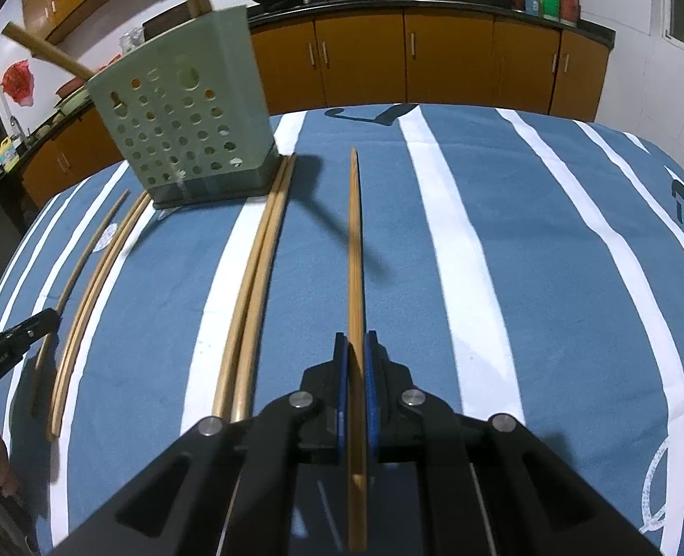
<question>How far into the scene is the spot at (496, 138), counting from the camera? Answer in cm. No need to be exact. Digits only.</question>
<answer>24</answer>
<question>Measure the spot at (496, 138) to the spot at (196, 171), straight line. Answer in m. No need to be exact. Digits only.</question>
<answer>0.28</answer>
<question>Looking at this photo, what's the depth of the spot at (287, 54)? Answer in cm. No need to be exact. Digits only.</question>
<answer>100</answer>
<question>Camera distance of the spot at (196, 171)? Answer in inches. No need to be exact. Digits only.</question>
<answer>8</answer>
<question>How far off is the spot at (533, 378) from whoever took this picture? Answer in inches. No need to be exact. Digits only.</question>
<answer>4</answer>
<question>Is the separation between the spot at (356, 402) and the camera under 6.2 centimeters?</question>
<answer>No.</answer>
